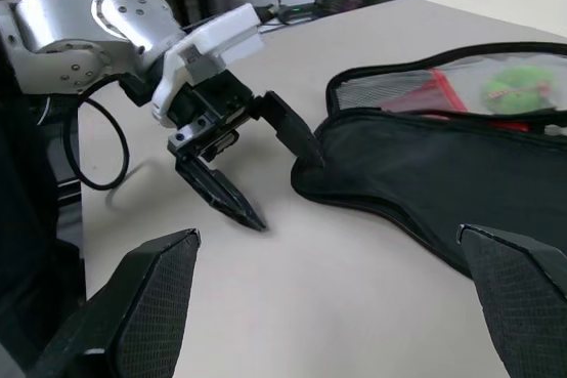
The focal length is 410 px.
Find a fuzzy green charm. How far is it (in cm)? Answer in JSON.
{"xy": [521, 88], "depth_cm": 39.3}
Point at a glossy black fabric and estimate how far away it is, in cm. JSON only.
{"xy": [432, 187], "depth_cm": 29.1}
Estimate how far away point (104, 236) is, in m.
0.308
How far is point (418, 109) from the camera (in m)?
0.390
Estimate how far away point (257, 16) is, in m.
0.258
